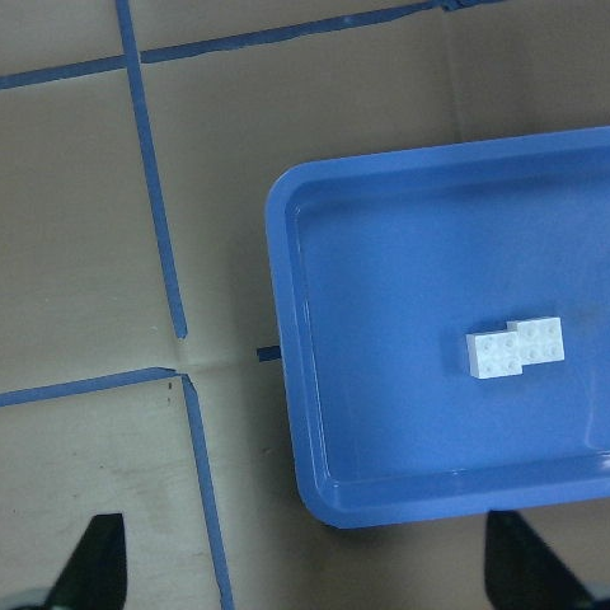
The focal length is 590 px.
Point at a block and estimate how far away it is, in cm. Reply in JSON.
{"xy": [492, 350], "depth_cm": 43.3}
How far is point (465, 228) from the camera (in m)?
0.451
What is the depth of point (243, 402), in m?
0.455
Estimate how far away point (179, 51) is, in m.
0.450
